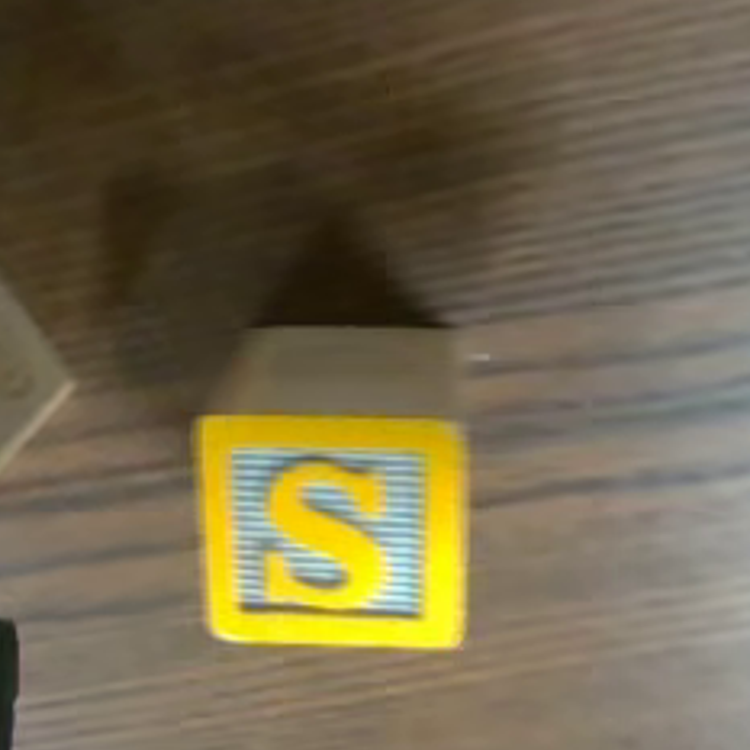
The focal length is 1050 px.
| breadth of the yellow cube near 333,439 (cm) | 3.1 |
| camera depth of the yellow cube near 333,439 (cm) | 11.9 |
